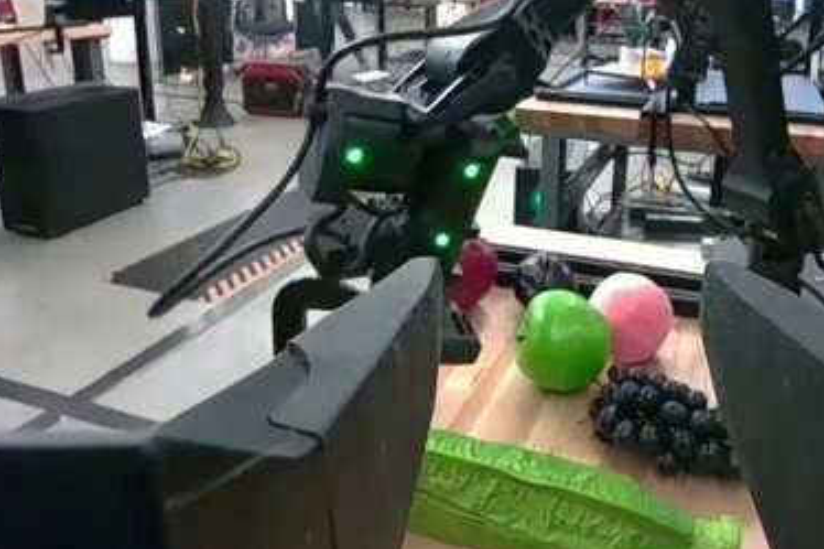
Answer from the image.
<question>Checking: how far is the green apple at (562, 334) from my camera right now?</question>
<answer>It's 57.0 centimeters away.</answer>
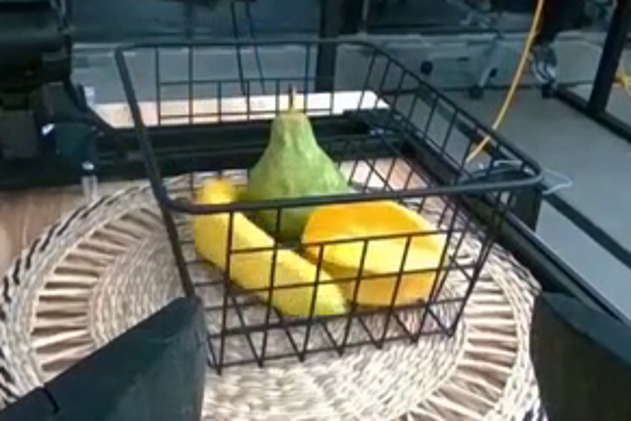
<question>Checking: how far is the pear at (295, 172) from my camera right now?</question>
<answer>It's 51.3 centimeters away.</answer>
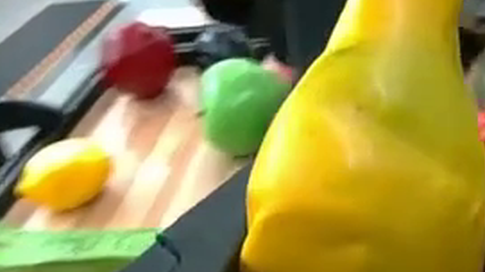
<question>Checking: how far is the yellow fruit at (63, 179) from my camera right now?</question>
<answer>It's 44.8 centimeters away.</answer>
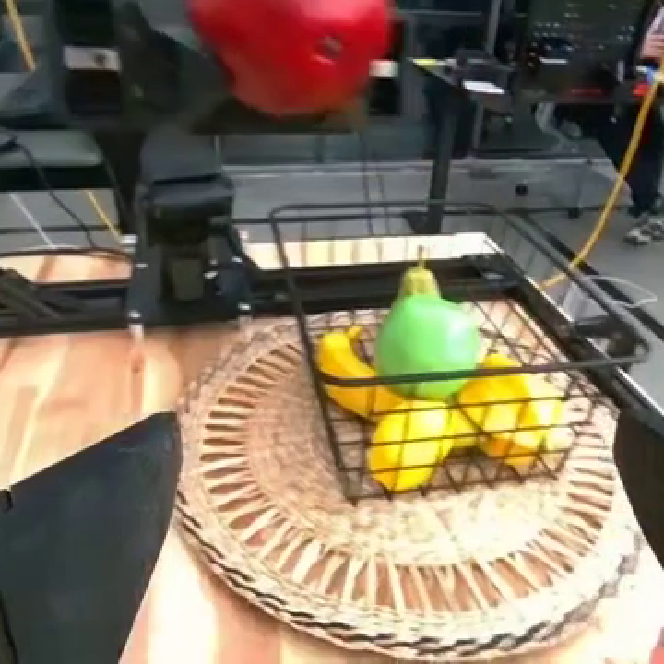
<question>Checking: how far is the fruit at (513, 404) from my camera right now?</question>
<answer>It's 43.5 centimeters away.</answer>
